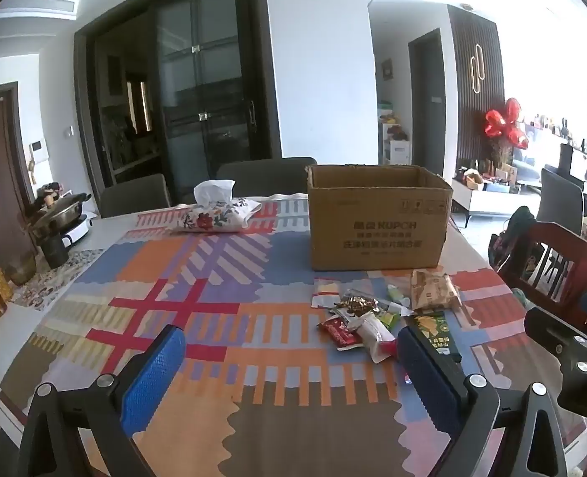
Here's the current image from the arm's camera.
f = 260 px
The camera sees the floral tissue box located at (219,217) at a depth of 58.3 cm.
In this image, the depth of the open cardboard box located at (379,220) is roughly 37.2 cm.
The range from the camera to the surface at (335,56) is 120.3 cm.
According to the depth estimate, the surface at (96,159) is 154.5 cm from the camera.
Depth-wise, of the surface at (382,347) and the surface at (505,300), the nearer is the surface at (382,347).
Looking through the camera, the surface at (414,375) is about 8.2 cm away.
